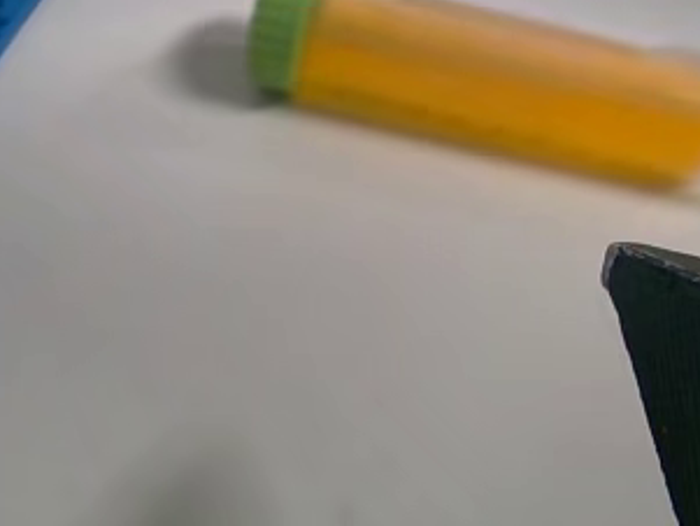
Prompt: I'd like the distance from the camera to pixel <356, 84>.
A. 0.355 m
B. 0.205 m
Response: B. 0.205 m

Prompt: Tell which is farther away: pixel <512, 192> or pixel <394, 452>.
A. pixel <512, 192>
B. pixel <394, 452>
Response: A. pixel <512, 192>

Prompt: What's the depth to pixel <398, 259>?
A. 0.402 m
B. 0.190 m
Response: B. 0.190 m

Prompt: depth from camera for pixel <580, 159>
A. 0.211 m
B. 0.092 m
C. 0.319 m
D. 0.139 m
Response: A. 0.211 m

